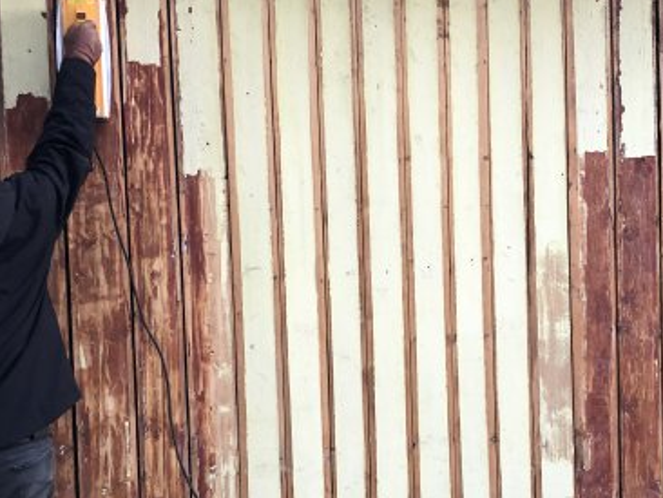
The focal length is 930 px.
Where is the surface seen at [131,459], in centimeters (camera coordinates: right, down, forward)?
(-63, 67, 295)

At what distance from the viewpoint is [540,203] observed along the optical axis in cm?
324

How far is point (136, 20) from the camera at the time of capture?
9.83 feet

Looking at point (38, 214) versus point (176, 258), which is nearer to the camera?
point (38, 214)

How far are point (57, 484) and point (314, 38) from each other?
64.5 inches

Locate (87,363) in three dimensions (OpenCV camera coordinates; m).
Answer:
(-0.76, 0.36, 2.94)

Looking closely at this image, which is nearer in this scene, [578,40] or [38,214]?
[38,214]

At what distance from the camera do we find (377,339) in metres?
3.11

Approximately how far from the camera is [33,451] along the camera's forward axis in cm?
243

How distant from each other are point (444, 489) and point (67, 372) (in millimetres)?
1331

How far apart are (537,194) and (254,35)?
1096 mm

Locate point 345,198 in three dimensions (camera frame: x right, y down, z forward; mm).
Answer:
(47, -166, 3103)

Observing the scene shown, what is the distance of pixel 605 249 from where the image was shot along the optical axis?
329cm

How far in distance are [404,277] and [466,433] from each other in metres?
0.58

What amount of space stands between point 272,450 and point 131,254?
77 centimetres

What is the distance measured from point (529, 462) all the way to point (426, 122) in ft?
4.05

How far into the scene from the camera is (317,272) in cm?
308

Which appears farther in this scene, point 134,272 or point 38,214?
point 134,272

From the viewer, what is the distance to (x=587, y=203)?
3282 millimetres

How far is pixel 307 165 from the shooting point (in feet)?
10.1

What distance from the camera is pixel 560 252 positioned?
10.7 feet
